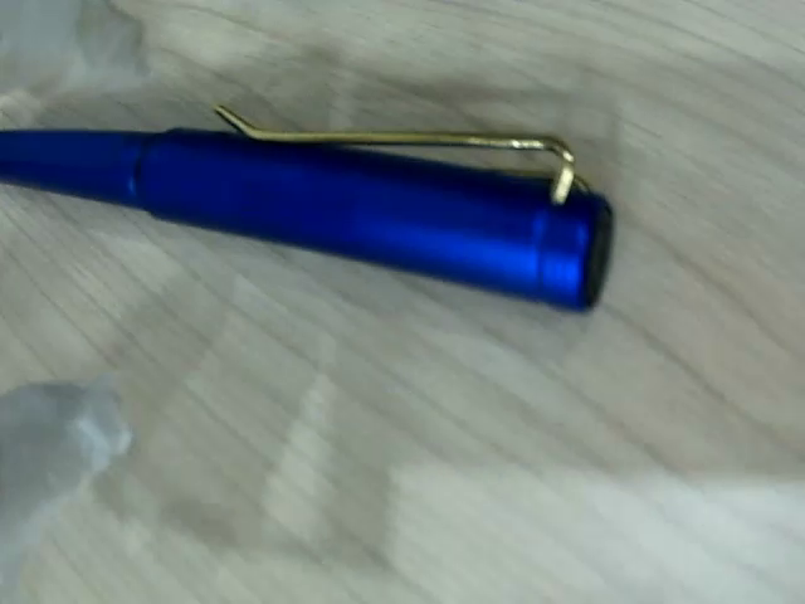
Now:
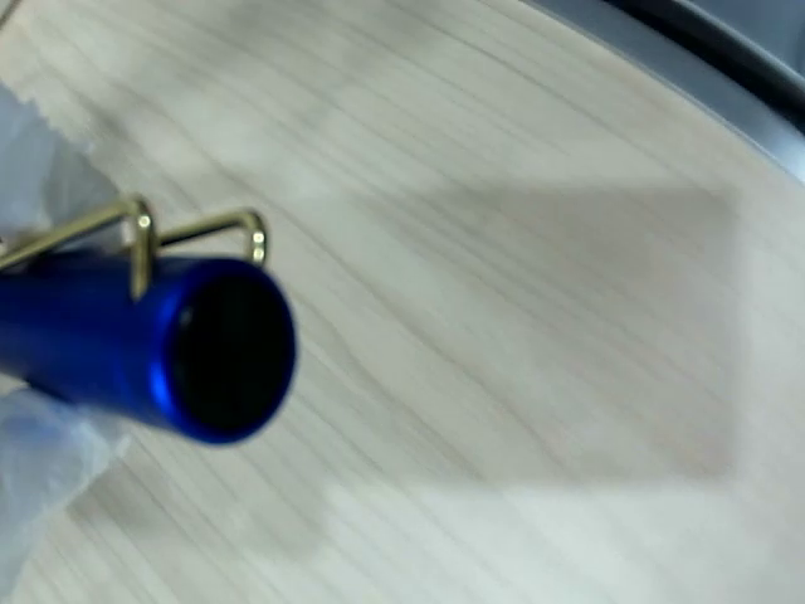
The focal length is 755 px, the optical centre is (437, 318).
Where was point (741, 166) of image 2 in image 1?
out of view
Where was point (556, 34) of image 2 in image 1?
out of view
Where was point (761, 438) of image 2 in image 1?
out of view
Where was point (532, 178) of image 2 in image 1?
out of view
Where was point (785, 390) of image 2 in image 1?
out of view
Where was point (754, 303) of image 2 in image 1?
out of view
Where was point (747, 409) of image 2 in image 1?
out of view
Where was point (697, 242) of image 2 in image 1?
out of view
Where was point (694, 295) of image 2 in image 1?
out of view
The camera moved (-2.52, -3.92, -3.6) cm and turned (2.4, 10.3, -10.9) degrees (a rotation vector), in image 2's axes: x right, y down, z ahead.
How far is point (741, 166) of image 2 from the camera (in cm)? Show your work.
Match in image 1: out of view, so can't triangulate
Estimated depth ≈ 9.4 cm
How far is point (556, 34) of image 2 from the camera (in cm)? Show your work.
Match in image 1: out of view, so can't triangulate
Estimated depth ≈ 10.2 cm
